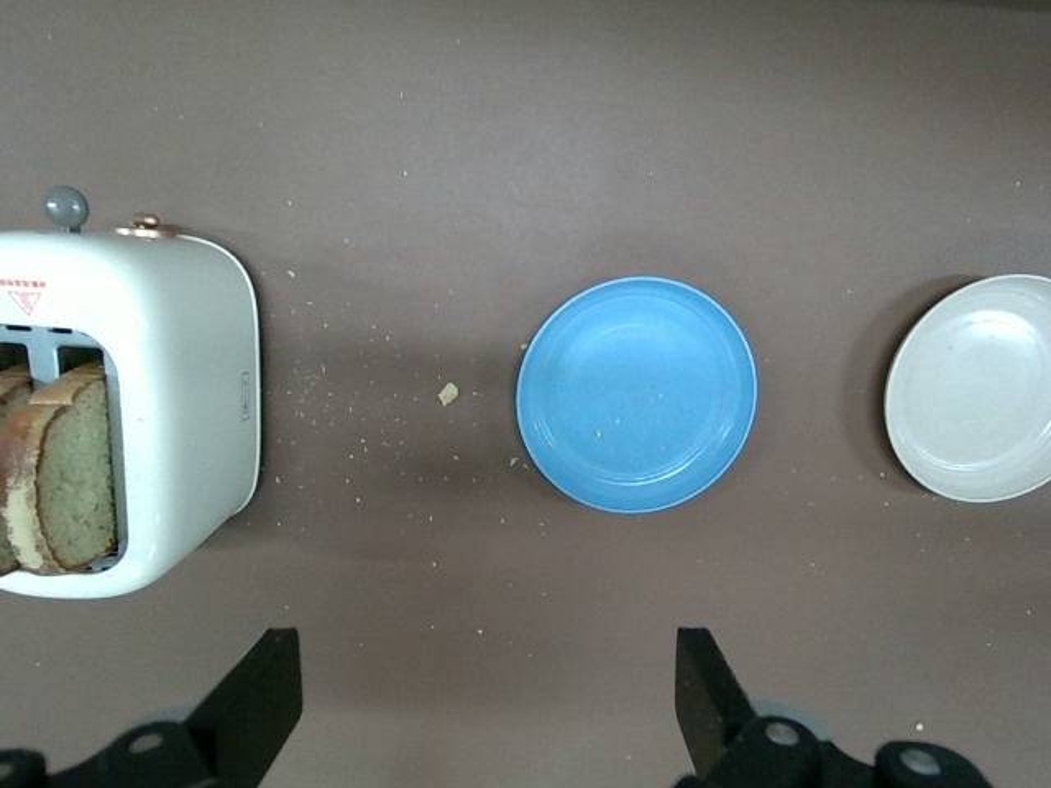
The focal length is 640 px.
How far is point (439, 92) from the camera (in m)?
0.49
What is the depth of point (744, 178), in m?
0.51
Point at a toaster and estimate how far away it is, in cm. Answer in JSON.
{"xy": [151, 299], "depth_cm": 36.4}
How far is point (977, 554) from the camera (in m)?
0.60
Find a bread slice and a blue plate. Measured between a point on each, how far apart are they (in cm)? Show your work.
Bread slice: at (56, 467), depth ≈ 32.8 cm
Blue plate: at (636, 378), depth ≈ 53.7 cm
Offset in the image plane ≈ 34.0 cm
Depth offset = 53.7 - 32.8 = 20.9 cm
Straight-line distance = √(offset in the image plane² + depth offset²) = √(34.0² + 20.9²) = 39.9 cm
